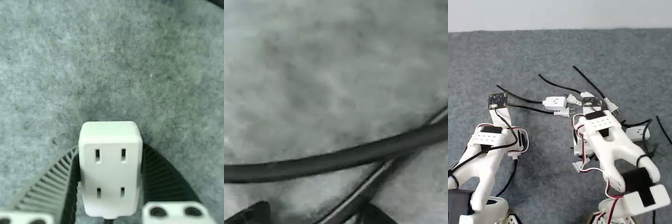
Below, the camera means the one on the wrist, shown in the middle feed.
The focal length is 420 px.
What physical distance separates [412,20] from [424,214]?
5.7 cm

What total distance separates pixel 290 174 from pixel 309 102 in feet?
0.064

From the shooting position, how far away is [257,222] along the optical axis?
0.354ft

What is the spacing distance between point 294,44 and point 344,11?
1.3 cm

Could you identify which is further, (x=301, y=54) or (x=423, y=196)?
(x=423, y=196)

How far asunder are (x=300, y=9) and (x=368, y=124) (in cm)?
3.3

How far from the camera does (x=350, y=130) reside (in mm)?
109

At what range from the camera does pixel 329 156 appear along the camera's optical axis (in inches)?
4.29

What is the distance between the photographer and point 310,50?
9.9cm

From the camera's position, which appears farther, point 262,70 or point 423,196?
point 423,196

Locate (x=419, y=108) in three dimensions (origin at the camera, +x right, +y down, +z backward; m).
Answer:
(0.020, -0.001, -0.107)

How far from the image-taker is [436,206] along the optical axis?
12.2cm

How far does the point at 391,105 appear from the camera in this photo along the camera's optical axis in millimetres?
107

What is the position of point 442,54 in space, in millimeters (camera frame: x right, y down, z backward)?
(24, -13, -102)

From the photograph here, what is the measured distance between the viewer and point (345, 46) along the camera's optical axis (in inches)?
3.90

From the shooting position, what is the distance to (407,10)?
0.318 ft

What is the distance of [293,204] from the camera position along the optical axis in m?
0.118

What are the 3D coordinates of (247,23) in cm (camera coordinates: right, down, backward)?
(-2.0, -2.0, -9.5)

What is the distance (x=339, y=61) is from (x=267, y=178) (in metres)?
0.035
